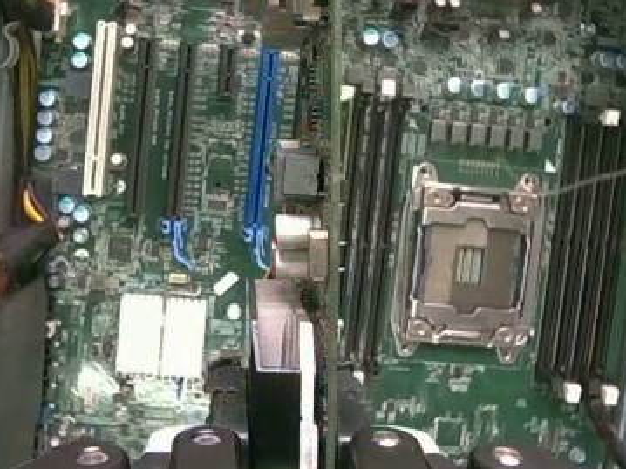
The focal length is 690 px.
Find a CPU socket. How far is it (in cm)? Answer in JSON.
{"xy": [471, 241], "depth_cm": 35.9}
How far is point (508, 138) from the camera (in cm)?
35.4
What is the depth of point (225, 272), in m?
0.356
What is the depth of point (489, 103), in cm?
35.6
